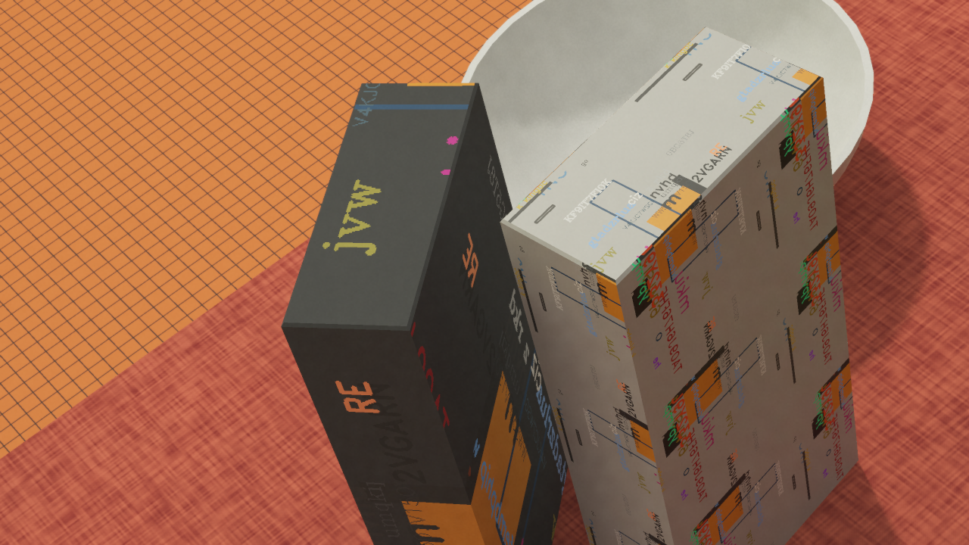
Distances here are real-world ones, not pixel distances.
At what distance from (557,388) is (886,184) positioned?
0.727ft

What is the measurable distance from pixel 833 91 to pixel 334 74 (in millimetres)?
1203

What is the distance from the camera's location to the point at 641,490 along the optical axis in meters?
0.56

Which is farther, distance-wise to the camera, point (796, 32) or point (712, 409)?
point (796, 32)

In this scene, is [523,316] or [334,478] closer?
[523,316]

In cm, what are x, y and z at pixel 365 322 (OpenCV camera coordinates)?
(-3.0, 1.3, 49.8)

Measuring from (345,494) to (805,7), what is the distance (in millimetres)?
248

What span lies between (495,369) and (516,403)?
2.8 centimetres

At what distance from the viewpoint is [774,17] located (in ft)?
2.44

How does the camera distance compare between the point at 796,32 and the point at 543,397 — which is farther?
the point at 796,32

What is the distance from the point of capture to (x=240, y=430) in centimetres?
70.5

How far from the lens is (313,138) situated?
72.17 inches

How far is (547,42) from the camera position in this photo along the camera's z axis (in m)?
0.76

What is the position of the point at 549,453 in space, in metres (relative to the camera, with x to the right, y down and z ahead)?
(0.021, 0.059, 0.640)

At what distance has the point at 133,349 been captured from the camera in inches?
67.01

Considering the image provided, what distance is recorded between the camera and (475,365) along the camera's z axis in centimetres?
55.3

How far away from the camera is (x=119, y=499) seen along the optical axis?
2.278 feet
